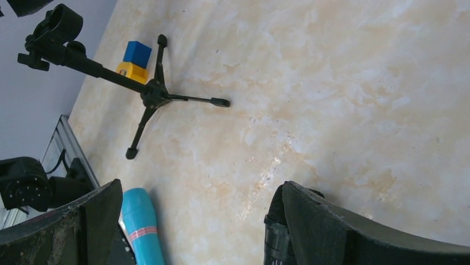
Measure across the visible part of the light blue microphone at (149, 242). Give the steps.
Physical span ≈ 3.4 cm
Edge pixels: (133, 246), (158, 241)
Span in the image = sqrt((158 - 133)^2 + (246 - 241)^2) = 25 px
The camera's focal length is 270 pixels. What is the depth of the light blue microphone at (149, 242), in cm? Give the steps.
Distance = focal length * physical span / span in the image = 270 * 3.4 / 25 = 36.7 cm
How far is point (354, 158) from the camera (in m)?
0.224
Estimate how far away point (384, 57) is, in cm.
22.3
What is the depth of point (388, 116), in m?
0.213
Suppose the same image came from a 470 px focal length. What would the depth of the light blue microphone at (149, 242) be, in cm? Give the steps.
Distance = focal length * physical span / span in the image = 470 * 3.4 / 25 = 63.9 cm
